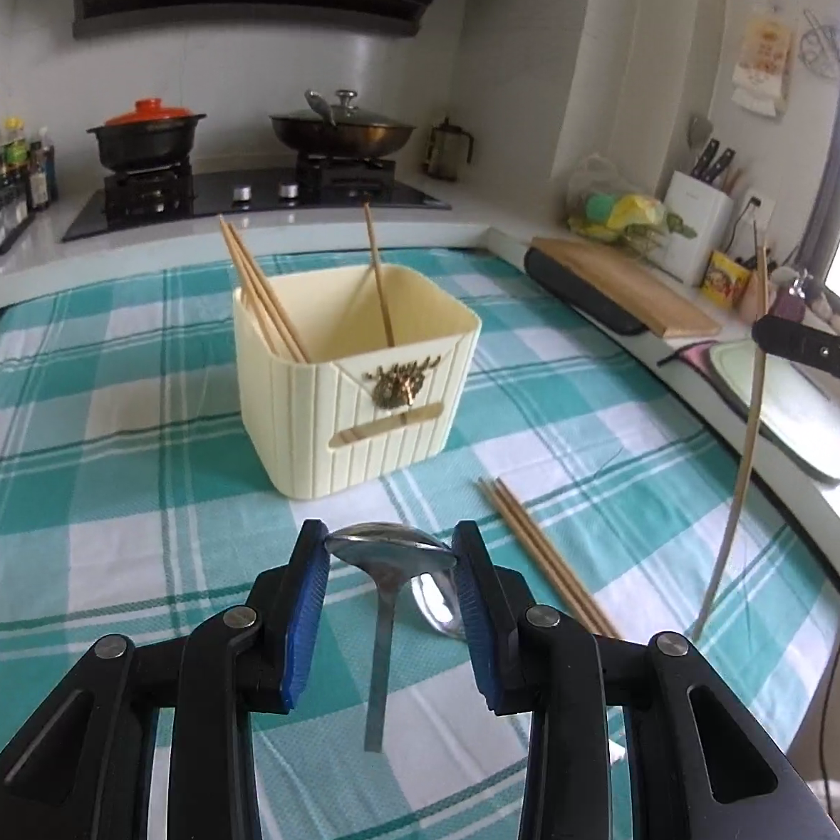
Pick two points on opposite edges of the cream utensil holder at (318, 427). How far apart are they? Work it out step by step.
Real size ≈ 17.8 cm
Edge pixels: (350, 267), (373, 478)
Size in pixels = sqrt((373 - 350)^2 + (478 - 267)^2) = 212 px
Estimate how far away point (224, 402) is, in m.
0.393
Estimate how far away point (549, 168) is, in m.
0.853
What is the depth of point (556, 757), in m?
0.045
